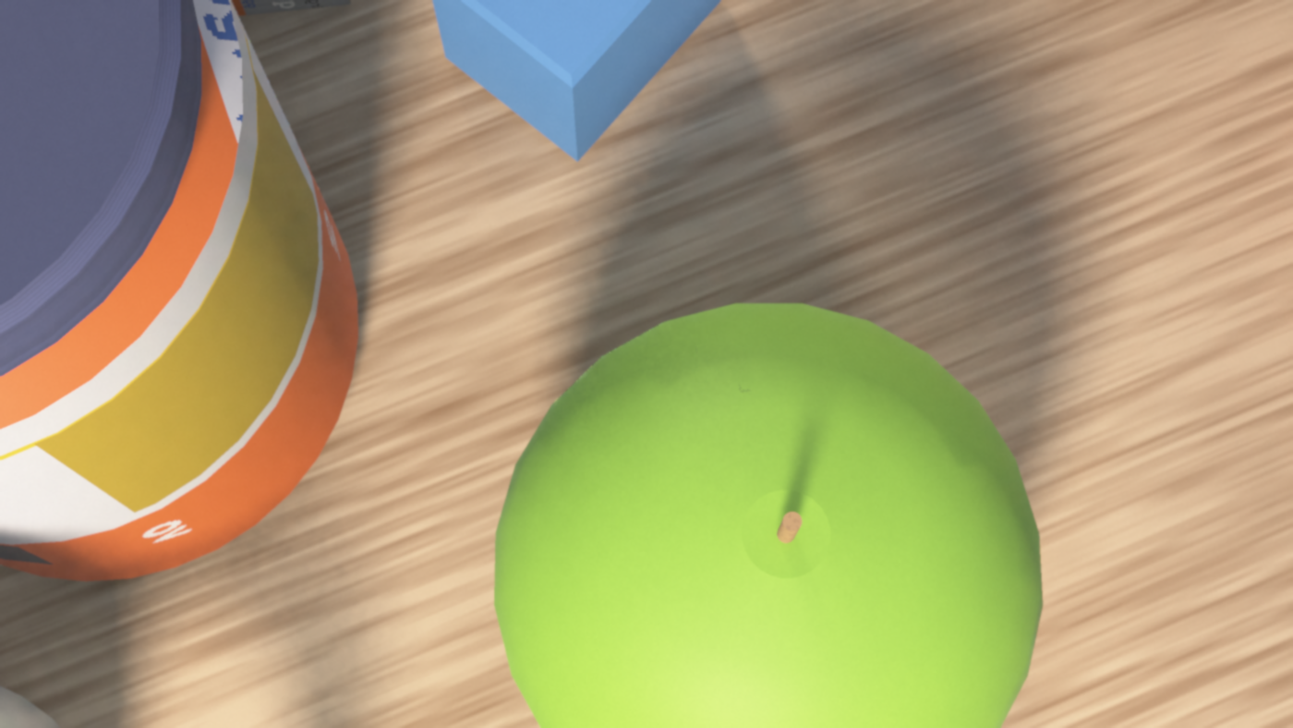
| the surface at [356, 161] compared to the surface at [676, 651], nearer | The surface at [676, 651]. |
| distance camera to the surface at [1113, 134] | 35.3 centimeters. |
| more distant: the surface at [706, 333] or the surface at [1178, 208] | The surface at [1178, 208]. |
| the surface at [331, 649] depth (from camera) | 32.9 centimeters. |
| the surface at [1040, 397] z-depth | 34.1 centimeters. |
